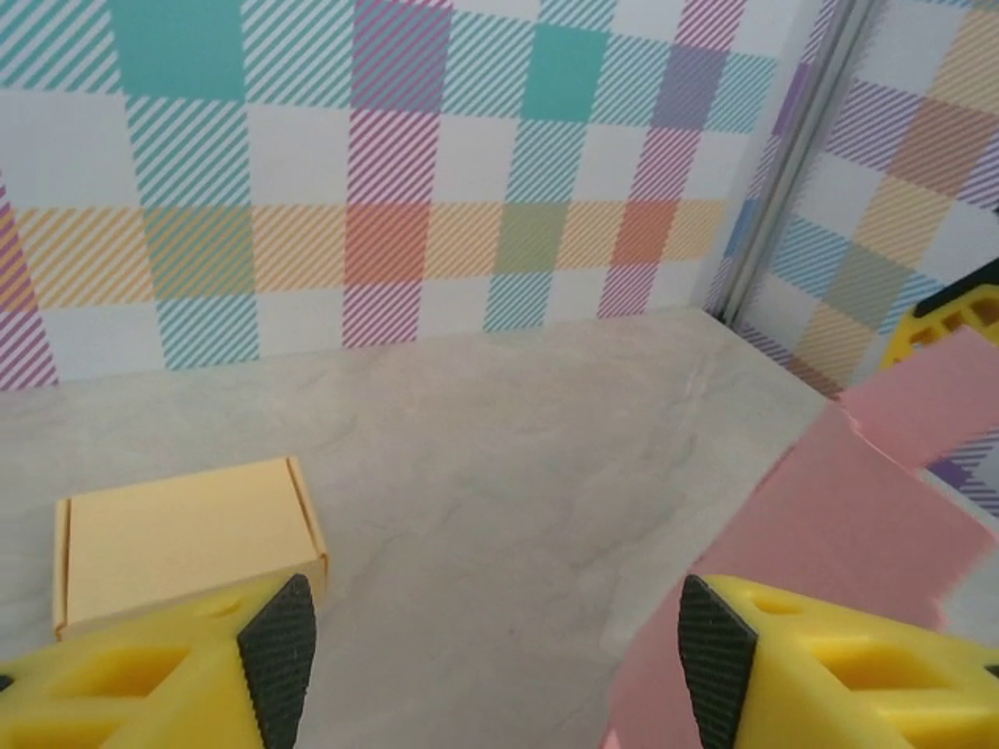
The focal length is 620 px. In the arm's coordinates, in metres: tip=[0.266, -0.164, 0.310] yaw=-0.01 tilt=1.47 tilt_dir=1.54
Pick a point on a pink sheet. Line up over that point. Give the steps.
Pink sheet: pixel (843, 531)
Going straight down, the gripper lands: below the picture
Offset right in the picture ≈ 0.086 m
Offset up in the picture ≈ 0.041 m
Picture right, in the arm's axes = (cos(yaw), sin(yaw)) = (cos(-0.01), sin(-0.01)) = (1.000, -0.010)
Picture up, in the arm's axes = (-sin(yaw), cos(yaw)) = (0.010, 1.000)
Move = offset right * picture right + offset up * picture up = 0.086 * (1.000, -0.010) + 0.041 * (0.010, 1.000) = (0.086, 0.040) m
Goal = tip + move = (0.266, -0.164) + (0.086, 0.040) = (0.352, -0.124) m
Length of the move = sqrt(0.086^2 + 0.040^2) = 0.095 m
Already lined up (within 0.02 m)? 0.095 >= 0.02, so no
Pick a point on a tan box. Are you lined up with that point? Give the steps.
Tan box: pixel (180, 539)
Going straight down, the gripper lands: below the picture
Offset right in the picture ≈ -0.159 m
Offset up in the picture ≈ 0.217 m
Picture right, in the arm's axes = (cos(yaw), sin(yaw)) = (cos(-0.01), sin(-0.01)) = (1.000, -0.010)
Picture up, in the arm's axes = (-sin(yaw), cos(yaw)) = (0.010, 1.000)
Move = offset right * picture right + offset up * picture up = -0.159 * (1.000, -0.010) + 0.217 * (0.010, 1.000) = (-0.157, 0.219) m
Goal = tip + move = (0.266, -0.164) + (-0.157, 0.219) = (0.109, 0.055) m
Length of the move = sqrt((-0.157)^2 + 0.219^2) = 0.269 m
Lined up (within 0.02 m)? 0.269 >= 0.02, so no
